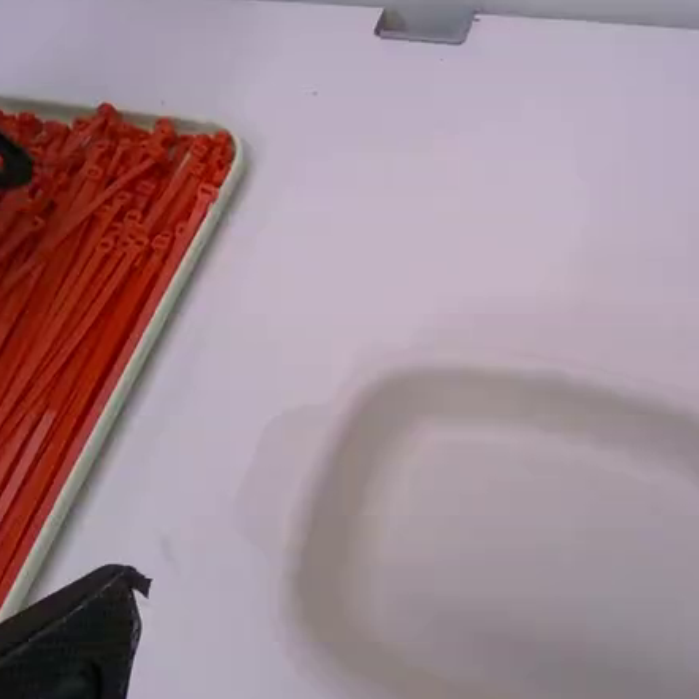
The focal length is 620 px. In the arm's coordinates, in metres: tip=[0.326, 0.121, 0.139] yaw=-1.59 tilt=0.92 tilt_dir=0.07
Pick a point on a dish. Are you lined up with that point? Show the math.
Dish: pixel (546, 508)
Where the gripper would land if it went straight down: (496, 648)
Error right in the image ≈ 0.024 m
Error up in the image ≈ 0.055 m
Image right, in the arm's axes = (cos(yaw), sin(yaw)) = (cos(-1.59), sin(-1.59)) = (-0.019, -1.000)
Image up, in the arm's axes = (-sin(yaw), cos(yaw)) = (1.000, -0.019)
Move = error right · image right + error up · image up = 0.024 · (-0.019, -1.000) + 0.055 · (1.000, -0.019) = (0.055, -0.025) m
Target = tip + move = (0.326, 0.121) + (0.055, -0.025) = (0.381, 0.096) m
Length of the move = √(0.055² + (-0.025)²) = 0.060 m
Lined up (within 0.02 m)? 0.060 ≥ 0.02, so no
